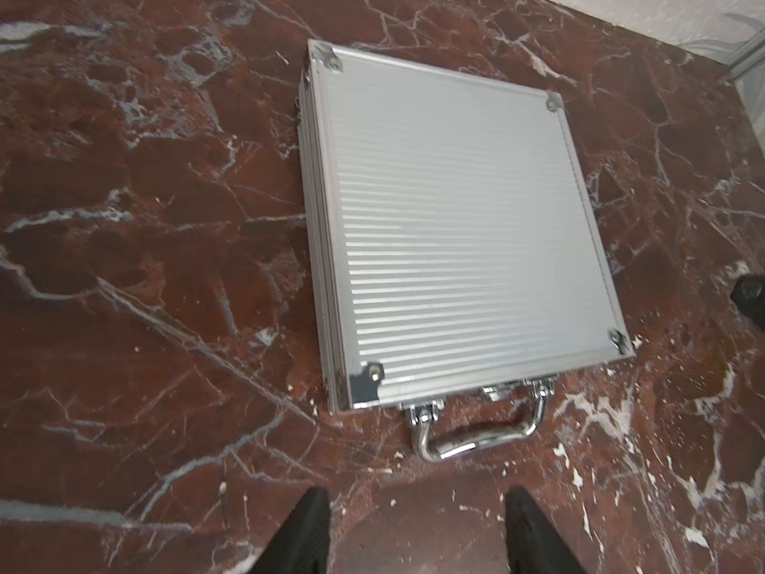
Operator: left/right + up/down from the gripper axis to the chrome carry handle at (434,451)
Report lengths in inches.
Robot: 0.5 inches to the right, 4.5 inches down.
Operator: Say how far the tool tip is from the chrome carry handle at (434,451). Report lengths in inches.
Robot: 6.5 inches.
